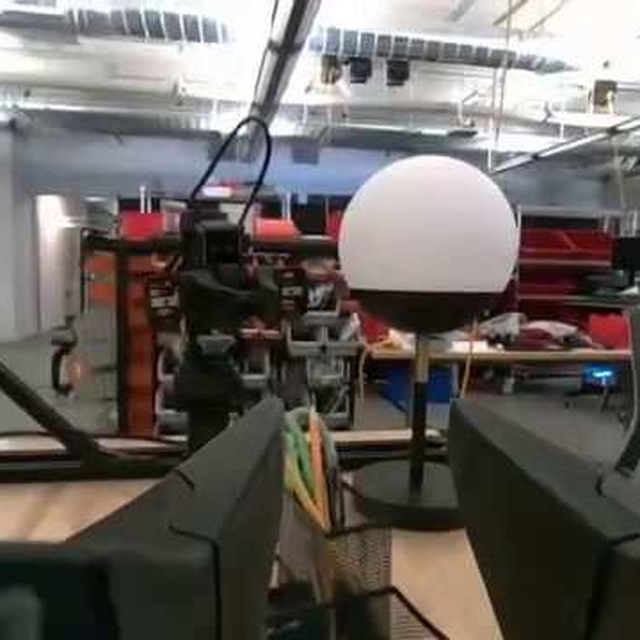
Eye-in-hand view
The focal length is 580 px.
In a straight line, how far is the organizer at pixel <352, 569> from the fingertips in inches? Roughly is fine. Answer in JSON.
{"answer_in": 13}

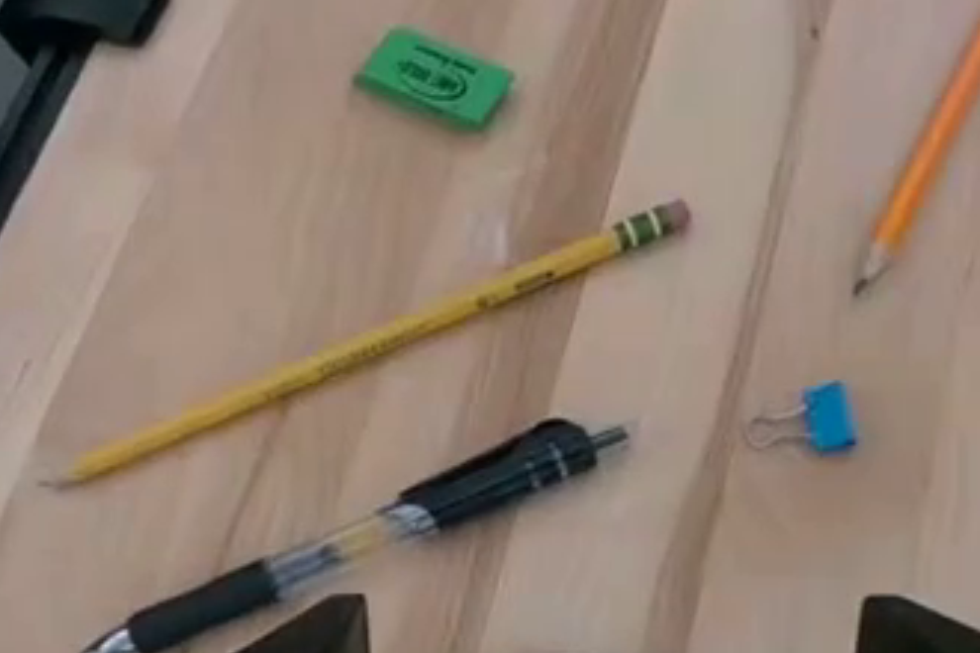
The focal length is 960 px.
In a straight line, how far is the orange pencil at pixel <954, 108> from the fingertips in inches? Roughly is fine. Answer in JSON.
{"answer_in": 8}

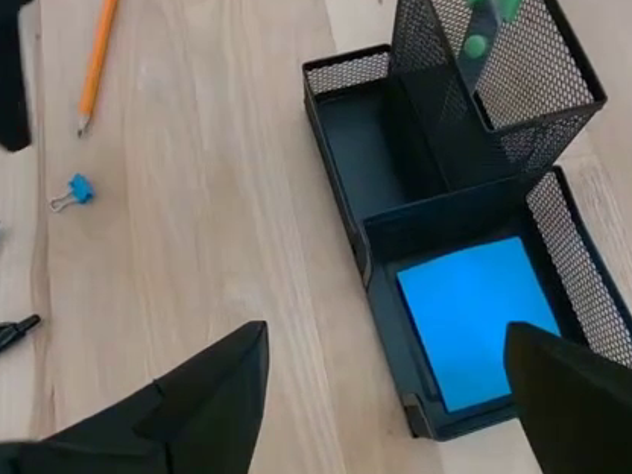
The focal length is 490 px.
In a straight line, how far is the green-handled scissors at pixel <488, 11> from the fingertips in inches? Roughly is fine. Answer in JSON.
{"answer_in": 7}

